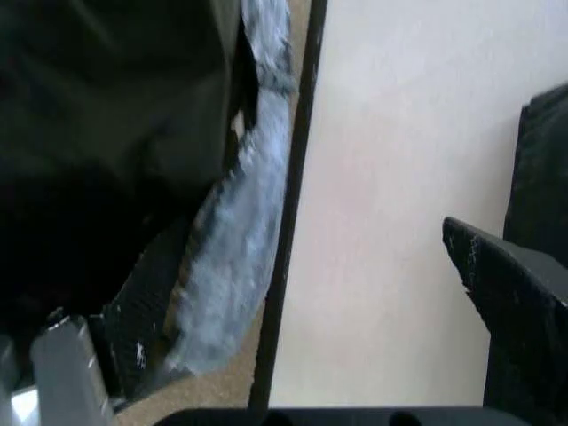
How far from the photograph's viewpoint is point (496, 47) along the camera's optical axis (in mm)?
276

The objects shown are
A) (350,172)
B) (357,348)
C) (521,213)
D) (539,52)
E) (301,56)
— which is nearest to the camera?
(521,213)

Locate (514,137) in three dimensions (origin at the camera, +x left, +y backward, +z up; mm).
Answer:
(-203, -248, 51)

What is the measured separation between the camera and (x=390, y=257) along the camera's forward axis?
0.333 m

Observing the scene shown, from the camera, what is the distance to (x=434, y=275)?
11.19 inches

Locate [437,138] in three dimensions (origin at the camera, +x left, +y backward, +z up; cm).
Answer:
(-16.9, -31.2, 6.3)

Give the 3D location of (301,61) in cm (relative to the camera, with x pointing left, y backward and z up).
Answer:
(-4.1, -60.0, 24.2)

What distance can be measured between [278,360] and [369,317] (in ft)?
0.656

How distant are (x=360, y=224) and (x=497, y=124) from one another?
170 millimetres

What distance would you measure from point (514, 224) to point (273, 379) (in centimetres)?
38.9

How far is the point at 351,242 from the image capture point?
39.2cm

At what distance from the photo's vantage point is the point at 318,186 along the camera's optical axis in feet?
1.587

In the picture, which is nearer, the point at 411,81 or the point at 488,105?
the point at 488,105

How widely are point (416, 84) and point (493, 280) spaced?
0.309 m

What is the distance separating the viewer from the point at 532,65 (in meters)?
0.247

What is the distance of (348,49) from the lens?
0.489 m

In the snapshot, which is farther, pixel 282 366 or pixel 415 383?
pixel 282 366

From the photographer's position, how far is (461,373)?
246 millimetres

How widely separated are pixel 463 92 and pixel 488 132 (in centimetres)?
4.7

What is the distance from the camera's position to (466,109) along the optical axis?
0.290m

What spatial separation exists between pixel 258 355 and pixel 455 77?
43.8 centimetres

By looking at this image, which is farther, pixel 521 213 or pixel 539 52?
pixel 539 52

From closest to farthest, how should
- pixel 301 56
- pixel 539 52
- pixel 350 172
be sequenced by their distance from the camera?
1. pixel 539 52
2. pixel 350 172
3. pixel 301 56
